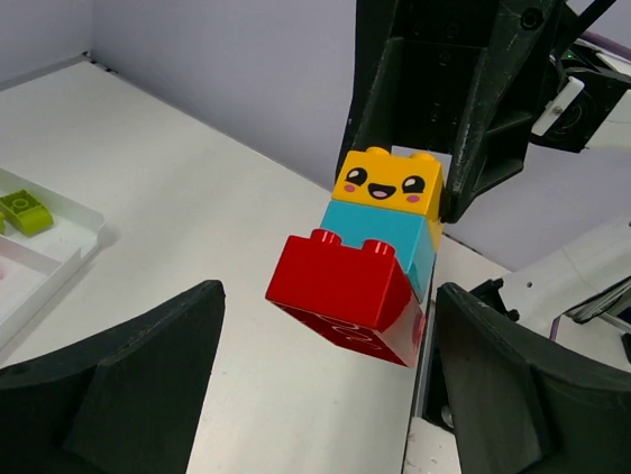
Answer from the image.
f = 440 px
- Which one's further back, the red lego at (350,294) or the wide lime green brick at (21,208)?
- That's the wide lime green brick.
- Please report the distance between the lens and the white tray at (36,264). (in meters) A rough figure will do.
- It's 0.45 meters away.
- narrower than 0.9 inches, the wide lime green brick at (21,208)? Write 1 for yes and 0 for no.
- 0
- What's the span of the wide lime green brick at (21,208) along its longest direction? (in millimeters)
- Around 53 millimeters, longest side.
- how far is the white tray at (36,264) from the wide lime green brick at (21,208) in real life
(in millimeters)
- roughly 73 millimeters
